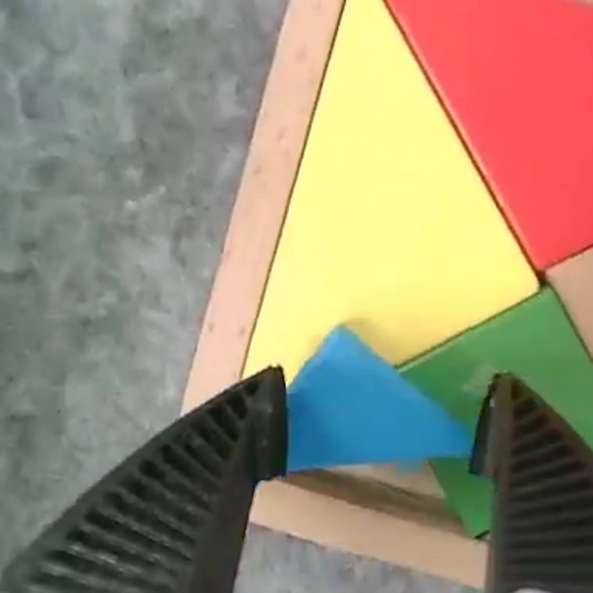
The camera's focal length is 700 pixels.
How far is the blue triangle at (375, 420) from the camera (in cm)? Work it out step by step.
Real size ≈ 2.2 cm
Edge pixels: (370, 347), (379, 464)
Size in pixels = √((379 - 370)² + (464 - 347)²) = 117 px
Depth = focal length × real size / size in pixels = 700 × 2.2 / 117 = 13.2 cm
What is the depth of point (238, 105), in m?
0.142
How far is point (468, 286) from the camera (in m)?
0.132
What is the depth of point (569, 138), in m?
0.129
